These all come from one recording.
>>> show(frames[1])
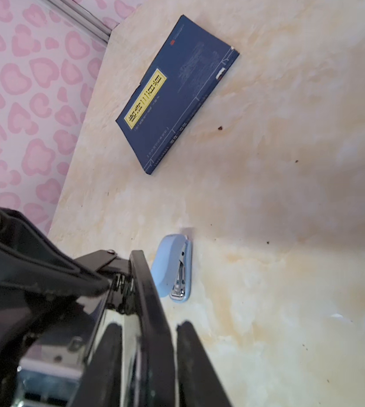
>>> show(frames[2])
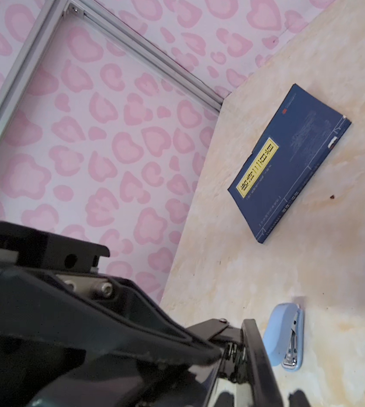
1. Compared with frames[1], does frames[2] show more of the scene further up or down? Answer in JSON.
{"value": "up"}
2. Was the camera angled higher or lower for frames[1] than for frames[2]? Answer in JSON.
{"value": "lower"}
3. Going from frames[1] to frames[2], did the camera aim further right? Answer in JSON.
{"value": "no"}
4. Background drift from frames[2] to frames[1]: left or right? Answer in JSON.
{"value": "left"}
